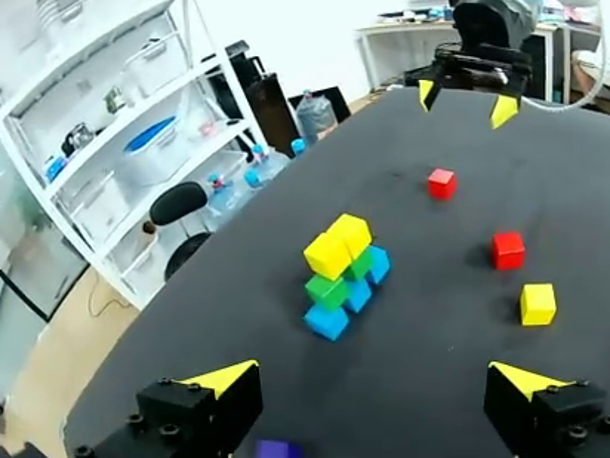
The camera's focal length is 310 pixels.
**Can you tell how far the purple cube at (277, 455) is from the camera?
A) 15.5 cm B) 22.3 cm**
B)

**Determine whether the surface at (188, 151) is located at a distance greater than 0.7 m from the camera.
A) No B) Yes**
B)

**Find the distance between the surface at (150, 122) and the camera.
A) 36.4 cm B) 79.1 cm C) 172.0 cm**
C)

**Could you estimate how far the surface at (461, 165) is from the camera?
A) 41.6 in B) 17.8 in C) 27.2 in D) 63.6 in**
B)

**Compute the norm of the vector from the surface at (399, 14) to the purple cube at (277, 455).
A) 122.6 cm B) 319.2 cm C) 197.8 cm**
B)

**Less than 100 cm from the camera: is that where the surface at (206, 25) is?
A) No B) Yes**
A)

